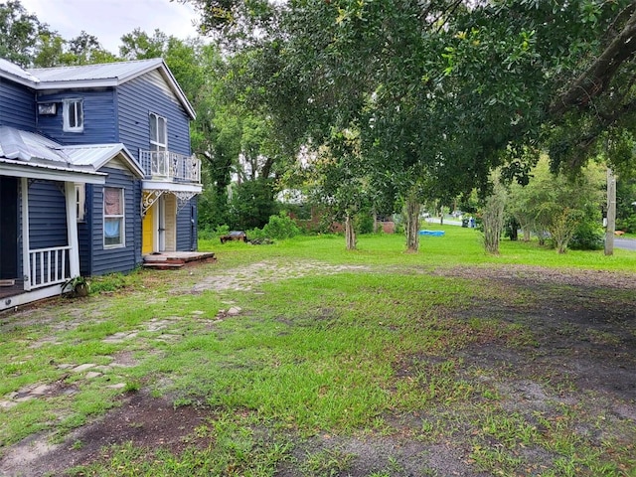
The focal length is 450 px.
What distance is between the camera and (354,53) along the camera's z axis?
16.0 feet

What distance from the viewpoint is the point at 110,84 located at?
35.6 ft

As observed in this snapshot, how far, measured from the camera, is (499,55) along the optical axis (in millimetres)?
4109

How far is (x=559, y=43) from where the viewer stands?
420cm

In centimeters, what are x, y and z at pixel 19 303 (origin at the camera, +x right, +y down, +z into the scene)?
(-489, 107, 733)

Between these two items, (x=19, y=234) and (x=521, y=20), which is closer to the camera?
(x=521, y=20)

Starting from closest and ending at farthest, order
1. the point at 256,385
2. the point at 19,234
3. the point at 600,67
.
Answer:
the point at 256,385 → the point at 600,67 → the point at 19,234

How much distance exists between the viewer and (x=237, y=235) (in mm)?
20578

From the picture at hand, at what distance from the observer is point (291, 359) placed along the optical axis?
4723 mm

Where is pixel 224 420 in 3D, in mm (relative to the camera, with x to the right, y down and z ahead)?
(-698, 1355, 3326)

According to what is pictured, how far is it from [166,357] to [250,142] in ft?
59.9

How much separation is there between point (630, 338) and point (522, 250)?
46.7 feet

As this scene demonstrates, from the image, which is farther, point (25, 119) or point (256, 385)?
point (25, 119)

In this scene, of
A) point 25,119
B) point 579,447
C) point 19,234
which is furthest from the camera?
point 25,119

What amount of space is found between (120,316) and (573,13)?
260 inches

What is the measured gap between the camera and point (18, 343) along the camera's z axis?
211 inches

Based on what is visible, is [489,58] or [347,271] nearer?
[489,58]

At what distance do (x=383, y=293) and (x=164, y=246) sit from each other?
832 centimetres

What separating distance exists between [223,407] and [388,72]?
13.6ft

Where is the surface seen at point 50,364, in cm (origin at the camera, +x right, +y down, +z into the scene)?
(-274, 129, 459)

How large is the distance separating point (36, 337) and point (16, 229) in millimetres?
4398

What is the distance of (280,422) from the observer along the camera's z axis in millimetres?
3314

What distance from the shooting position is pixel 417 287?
9.30 metres
